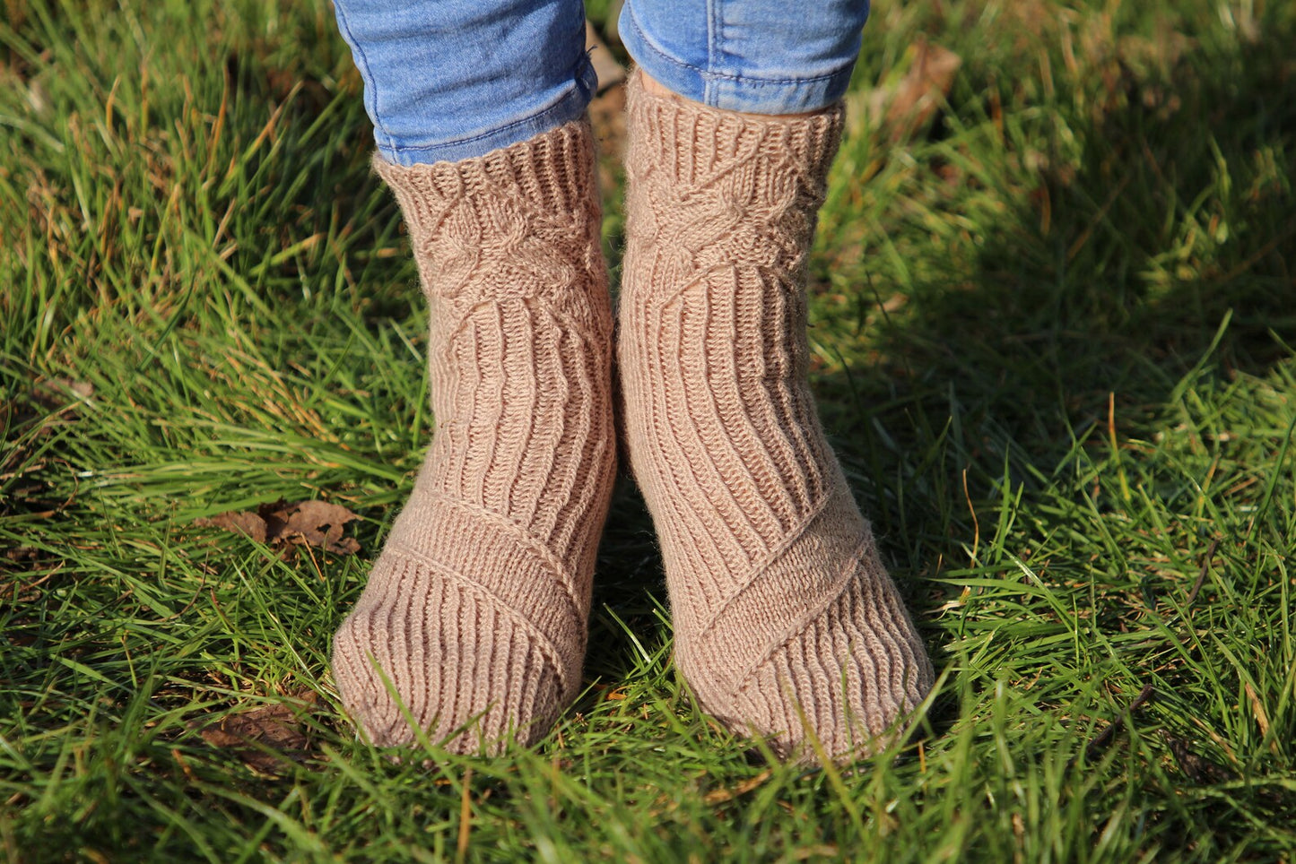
Please estimate the real-world length of the dry brown leaf located at (291, 525), taking its longest visible dimension.
A) 0.068 meters
B) 0.123 meters
=> A)
the depth at the dry brown leaf located at (291, 525)?
A) 1.340 meters
B) 0.336 meters
C) 0.168 meters
D) 0.670 meters
=> D)
